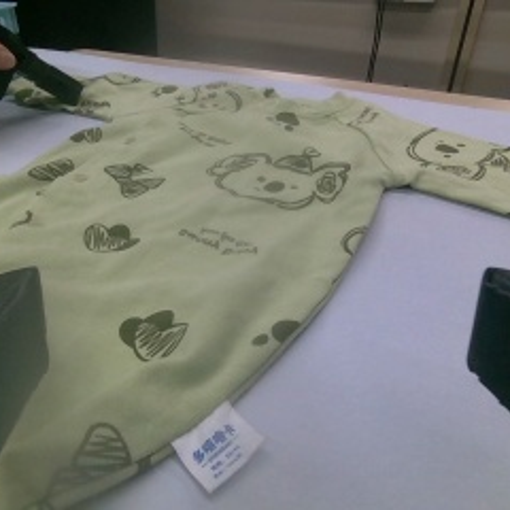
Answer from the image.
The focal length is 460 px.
Input: what depth is the small white label at
Output: 153mm
Input: Work out how far the romper is from the camera's viewpoint.
Output: 272mm
Input: Hey, how wide's the small white label?
Output: 24mm
